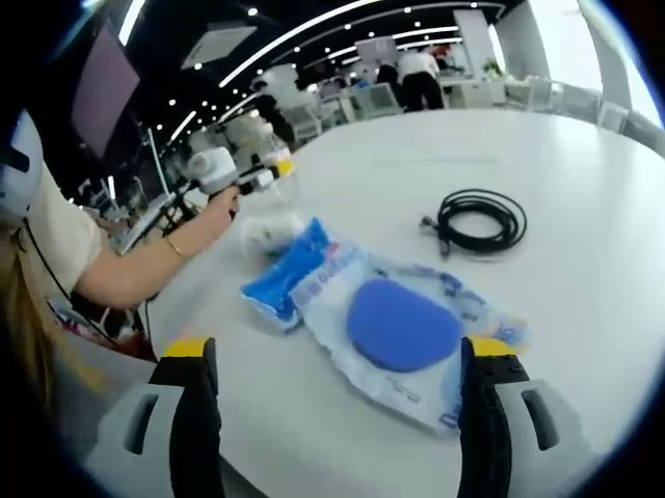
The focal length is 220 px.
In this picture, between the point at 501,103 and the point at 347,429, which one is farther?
the point at 501,103

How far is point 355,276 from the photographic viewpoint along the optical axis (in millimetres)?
234

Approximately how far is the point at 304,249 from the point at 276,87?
3572 mm

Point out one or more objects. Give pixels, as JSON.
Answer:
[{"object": "crinkly blue-and-clear packet", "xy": [390, 322]}, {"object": "coiled black cable", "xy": [479, 220]}]

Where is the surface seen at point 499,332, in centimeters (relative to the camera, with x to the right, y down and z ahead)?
(12.4, 6.7, 12.6)

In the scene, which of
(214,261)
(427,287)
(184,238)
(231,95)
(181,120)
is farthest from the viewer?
(231,95)

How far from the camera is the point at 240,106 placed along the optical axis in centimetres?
413.3

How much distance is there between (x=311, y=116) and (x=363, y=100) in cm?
71.1

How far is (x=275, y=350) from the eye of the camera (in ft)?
0.668

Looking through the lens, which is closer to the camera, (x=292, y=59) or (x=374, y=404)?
(x=374, y=404)

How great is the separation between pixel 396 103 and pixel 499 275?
235.2 centimetres

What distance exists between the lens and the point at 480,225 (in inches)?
9.07

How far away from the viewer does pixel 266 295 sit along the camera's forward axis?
0.765 feet

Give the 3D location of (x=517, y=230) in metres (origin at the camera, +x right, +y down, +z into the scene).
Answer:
(0.207, -0.016, 0.191)

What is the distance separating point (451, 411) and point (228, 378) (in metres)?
0.218

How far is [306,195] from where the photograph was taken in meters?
0.468

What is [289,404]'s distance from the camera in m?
0.154

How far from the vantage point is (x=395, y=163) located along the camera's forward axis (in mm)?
443
